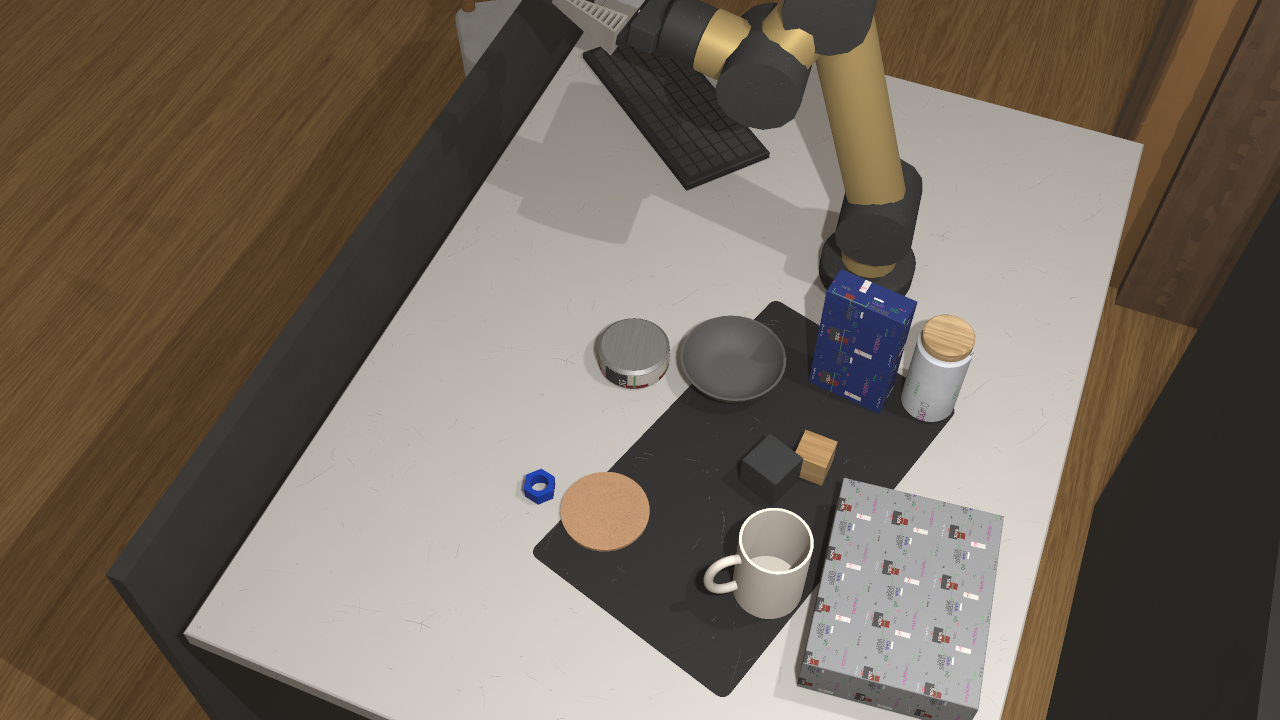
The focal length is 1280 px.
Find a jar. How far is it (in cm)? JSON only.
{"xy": [938, 368], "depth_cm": 140.1}
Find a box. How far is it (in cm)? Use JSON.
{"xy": [904, 604], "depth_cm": 128.8}
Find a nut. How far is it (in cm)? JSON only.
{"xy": [536, 479], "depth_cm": 143.2}
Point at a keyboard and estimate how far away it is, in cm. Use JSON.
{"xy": [676, 114], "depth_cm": 176.9}
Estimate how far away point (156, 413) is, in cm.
256.2
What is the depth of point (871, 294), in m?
1.381
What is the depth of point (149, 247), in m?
2.821
